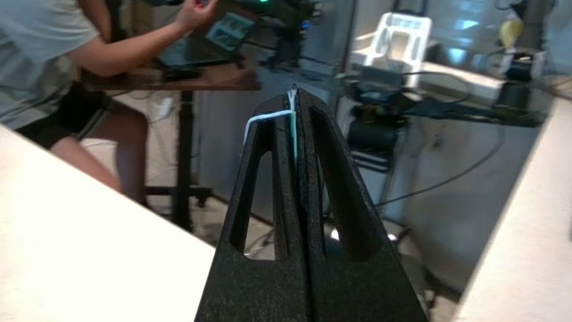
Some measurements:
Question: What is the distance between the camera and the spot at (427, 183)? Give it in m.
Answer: Depth: 1.576 metres.

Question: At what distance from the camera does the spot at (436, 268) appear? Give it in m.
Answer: 1.723 metres.

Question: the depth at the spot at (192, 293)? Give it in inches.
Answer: Roughly 22.9 inches.

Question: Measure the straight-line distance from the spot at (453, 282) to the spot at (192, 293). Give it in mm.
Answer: Roughly 1342 millimetres.

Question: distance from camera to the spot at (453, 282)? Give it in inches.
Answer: Roughly 67.3 inches from the viewpoint.

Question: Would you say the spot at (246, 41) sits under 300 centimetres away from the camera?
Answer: yes

